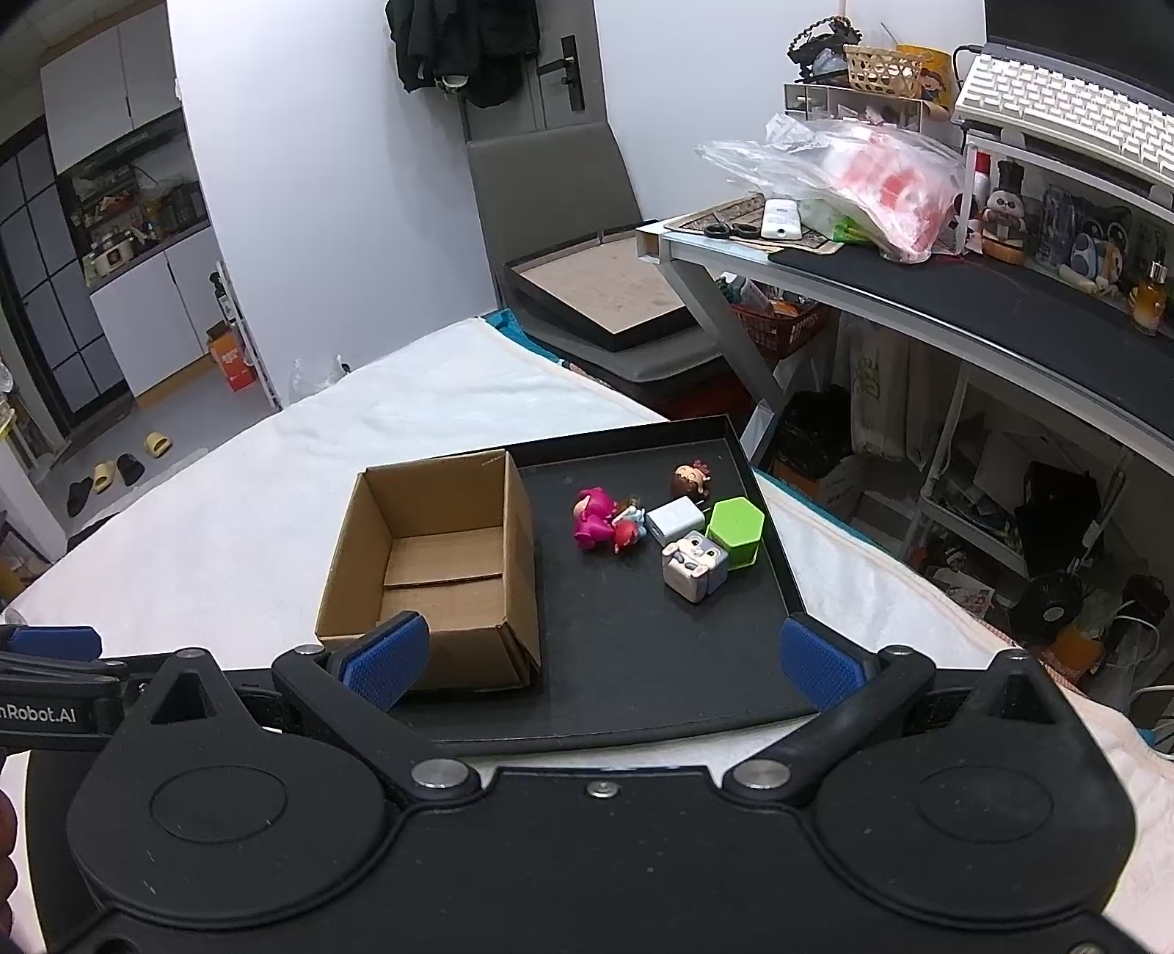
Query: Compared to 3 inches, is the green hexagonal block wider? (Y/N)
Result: N.
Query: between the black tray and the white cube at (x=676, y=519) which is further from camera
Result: The white cube.
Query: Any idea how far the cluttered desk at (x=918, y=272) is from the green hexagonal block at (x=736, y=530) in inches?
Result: 12.9 inches.
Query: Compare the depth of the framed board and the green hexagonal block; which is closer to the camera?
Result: The green hexagonal block.
